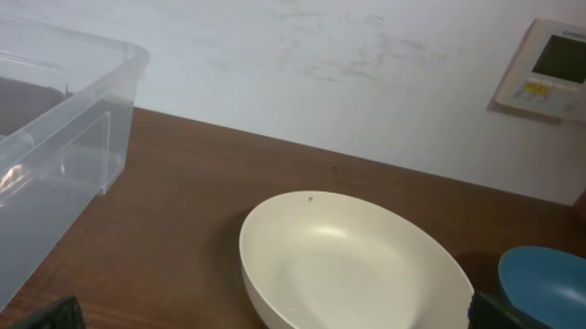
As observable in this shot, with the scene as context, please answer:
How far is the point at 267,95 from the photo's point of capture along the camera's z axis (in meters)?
0.602

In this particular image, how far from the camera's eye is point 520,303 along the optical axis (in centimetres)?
39.7

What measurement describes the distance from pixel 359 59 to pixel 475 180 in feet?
0.980

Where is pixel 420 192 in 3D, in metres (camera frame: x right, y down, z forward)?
(0.192, 0.042, 0.590)

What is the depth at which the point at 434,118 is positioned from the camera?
62.5 cm

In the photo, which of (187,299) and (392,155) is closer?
(187,299)

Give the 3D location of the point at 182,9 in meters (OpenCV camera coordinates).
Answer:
(-0.158, -0.221, 0.544)

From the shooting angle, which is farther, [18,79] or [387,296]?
[18,79]

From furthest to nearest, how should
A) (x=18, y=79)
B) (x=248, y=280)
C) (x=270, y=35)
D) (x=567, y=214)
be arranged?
1. (x=567, y=214)
2. (x=270, y=35)
3. (x=18, y=79)
4. (x=248, y=280)

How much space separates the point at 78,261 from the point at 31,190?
92mm

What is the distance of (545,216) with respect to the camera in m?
0.623

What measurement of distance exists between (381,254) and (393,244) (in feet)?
0.051

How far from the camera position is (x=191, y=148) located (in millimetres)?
527

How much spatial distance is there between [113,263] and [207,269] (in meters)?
0.080

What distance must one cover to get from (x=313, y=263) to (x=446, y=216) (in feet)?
0.831

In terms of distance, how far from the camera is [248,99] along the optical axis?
1.980ft

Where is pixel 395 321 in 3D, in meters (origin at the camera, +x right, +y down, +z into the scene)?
(0.091, 0.139, 0.339)

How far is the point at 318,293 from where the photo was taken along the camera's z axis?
34.4 cm

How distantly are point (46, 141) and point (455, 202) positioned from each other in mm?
541

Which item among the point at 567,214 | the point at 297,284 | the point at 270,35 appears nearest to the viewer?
the point at 297,284

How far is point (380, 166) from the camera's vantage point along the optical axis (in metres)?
0.640

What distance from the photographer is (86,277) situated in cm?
29.0
